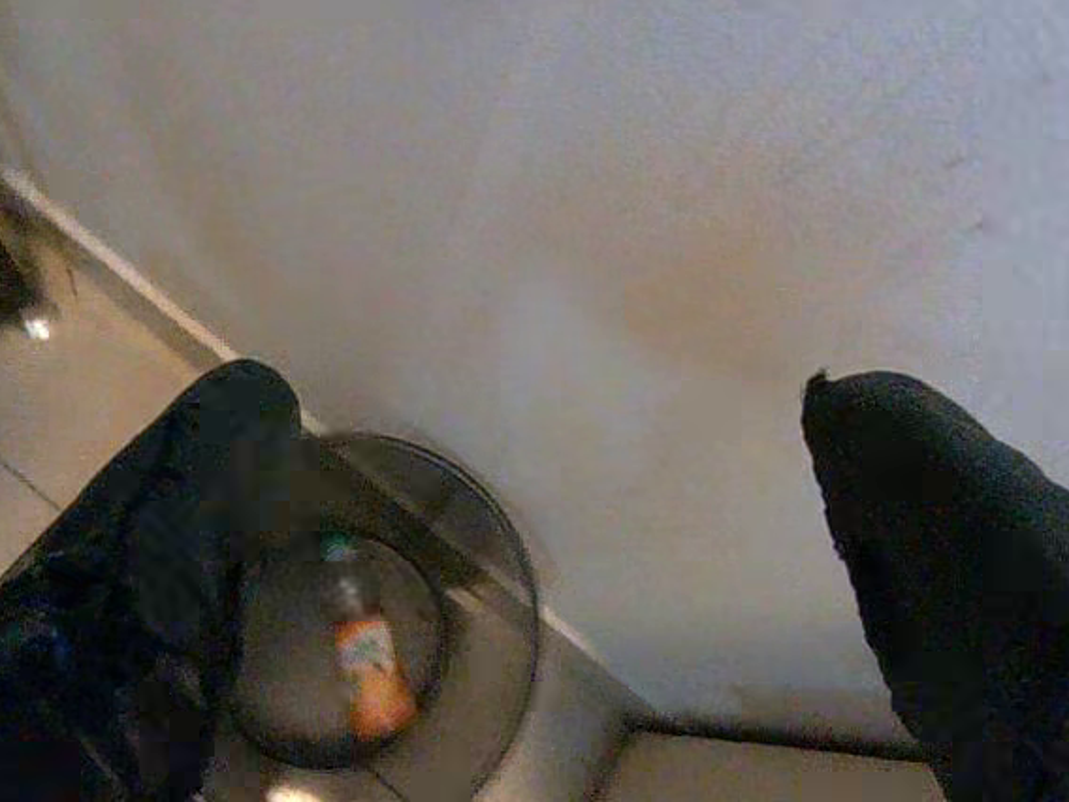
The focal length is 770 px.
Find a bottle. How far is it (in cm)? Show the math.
Pixel: (381, 697)
Edges: (345, 536), (387, 735)
Apparent size = √((387 - 345)² + (735 - 536)²) = 203 px
Real size ≈ 17.0 cm
Distance from the camera = focal length × real size / apparent size = 770 × 17.0 / 203 = 64.5 cm
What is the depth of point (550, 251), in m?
0.312
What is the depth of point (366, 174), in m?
0.360
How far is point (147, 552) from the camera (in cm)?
6.6
